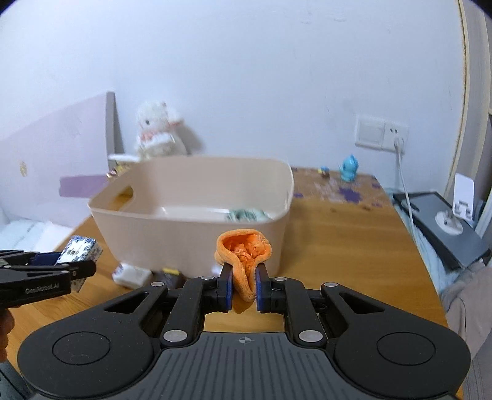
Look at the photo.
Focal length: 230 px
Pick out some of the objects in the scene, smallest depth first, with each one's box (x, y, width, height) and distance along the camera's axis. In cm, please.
1. black plastic object: [18, 264, 452, 136], 5.1 cm
2. black plastic object: [153, 269, 34, 20], 27.9 cm
3. green cloth: [226, 208, 45, 14], 37.3 cm
4. beige plastic bin: [89, 156, 205, 121], 46.5 cm
5. white wall socket: [381, 121, 28, 31], 53.4 cm
6. white plush toy: [136, 102, 51, 58], 55.9 cm
7. blue figurine: [339, 155, 20, 27], 56.1 cm

